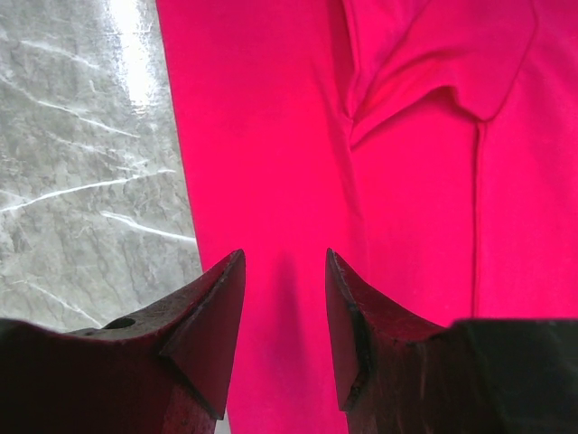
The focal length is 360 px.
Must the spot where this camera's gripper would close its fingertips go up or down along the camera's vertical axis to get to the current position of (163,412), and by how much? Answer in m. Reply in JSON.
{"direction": "down", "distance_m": 0.019}

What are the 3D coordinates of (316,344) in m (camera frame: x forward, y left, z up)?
(0.236, -0.014, -0.086)

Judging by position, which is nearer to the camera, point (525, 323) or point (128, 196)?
point (525, 323)

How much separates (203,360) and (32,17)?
204mm

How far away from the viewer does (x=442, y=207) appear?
22.8cm

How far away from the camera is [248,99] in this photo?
0.656 ft

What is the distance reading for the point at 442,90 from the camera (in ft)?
0.689

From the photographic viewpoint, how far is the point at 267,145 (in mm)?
206

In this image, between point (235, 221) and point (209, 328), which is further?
point (235, 221)

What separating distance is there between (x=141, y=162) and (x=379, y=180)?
142 mm

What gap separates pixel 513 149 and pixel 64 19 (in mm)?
269

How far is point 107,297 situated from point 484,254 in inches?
9.62

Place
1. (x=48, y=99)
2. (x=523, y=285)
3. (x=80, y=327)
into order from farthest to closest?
(x=523, y=285)
(x=80, y=327)
(x=48, y=99)

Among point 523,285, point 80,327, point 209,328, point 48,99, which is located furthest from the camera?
point 523,285

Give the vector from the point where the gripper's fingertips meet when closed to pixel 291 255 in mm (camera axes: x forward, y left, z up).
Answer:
(72, -2, -7)

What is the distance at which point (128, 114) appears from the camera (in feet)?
0.649

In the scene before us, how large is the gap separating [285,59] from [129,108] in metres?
0.092

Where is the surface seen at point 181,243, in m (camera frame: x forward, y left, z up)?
(0.215, 0.070, -0.017)

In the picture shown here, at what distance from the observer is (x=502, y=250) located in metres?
0.237

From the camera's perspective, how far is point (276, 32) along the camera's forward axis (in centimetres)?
19.4

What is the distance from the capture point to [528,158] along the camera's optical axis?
8.84 inches

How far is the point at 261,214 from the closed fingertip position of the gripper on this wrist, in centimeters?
6.9

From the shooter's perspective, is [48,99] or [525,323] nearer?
[525,323]

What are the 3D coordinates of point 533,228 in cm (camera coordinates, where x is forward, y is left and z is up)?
(23.6, -15.9, -0.9)

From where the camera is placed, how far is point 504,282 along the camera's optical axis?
242 mm

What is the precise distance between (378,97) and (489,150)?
80mm

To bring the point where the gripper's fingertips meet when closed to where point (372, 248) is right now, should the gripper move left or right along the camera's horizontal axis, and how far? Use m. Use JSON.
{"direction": "right", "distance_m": 0.054}
